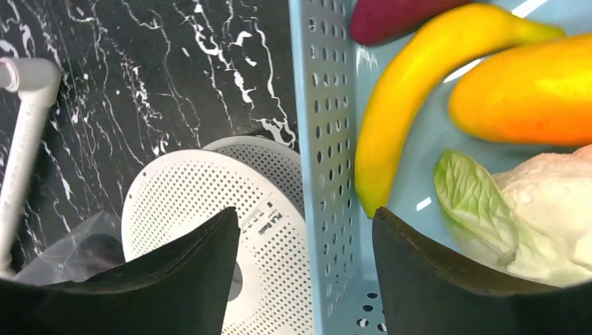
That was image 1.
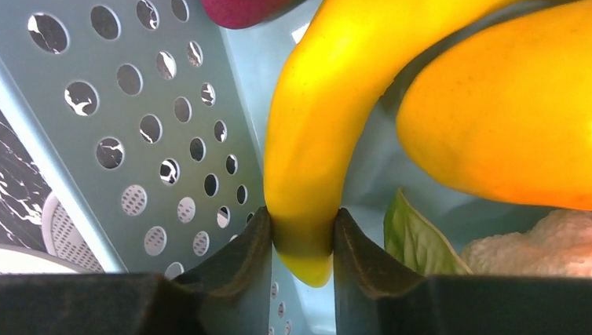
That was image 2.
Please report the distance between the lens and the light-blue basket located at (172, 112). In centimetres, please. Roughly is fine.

11cm

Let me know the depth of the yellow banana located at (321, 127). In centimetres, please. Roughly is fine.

10cm

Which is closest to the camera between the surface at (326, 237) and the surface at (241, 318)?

The surface at (241, 318)

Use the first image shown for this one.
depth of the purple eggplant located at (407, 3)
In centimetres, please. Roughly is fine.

19cm

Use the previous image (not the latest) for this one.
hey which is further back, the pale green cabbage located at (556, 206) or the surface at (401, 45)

The surface at (401, 45)

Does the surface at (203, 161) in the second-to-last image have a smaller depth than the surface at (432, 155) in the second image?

No

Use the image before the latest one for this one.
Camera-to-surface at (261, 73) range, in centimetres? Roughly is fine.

28cm

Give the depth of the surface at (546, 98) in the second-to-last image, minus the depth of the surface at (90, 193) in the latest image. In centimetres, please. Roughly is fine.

7cm

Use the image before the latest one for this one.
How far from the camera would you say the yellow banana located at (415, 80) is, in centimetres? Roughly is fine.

20cm

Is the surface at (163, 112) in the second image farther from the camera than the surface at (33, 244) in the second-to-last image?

No

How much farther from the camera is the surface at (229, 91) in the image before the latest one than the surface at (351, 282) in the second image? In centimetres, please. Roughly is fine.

23cm

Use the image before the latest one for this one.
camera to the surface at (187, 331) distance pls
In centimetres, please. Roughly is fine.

9cm

